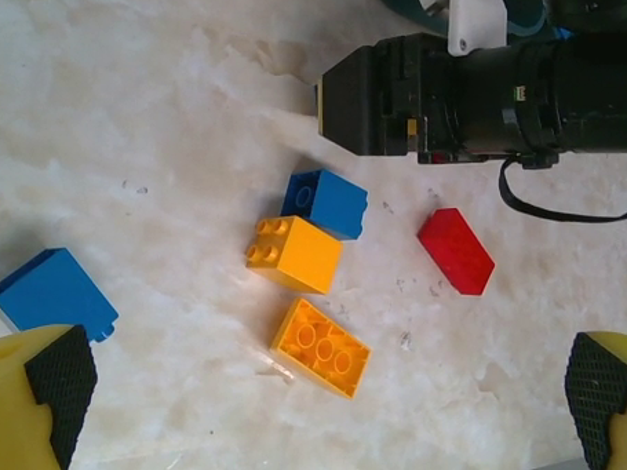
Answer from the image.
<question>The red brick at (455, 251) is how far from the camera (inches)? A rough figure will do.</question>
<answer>About 16 in from the camera.</answer>
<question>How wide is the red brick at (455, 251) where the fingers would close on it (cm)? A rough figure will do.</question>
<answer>About 4 cm across.</answer>
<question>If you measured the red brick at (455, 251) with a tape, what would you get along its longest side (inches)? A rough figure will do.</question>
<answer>My estimate is 3 in.</answer>
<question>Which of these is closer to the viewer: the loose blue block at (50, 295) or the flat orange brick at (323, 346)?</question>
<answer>The loose blue block is in front.</answer>
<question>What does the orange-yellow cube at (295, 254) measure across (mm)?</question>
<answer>Maybe 50 mm.</answer>
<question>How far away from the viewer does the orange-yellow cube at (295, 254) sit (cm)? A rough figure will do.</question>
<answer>The camera is 30 cm from the orange-yellow cube at (295, 254).</answer>
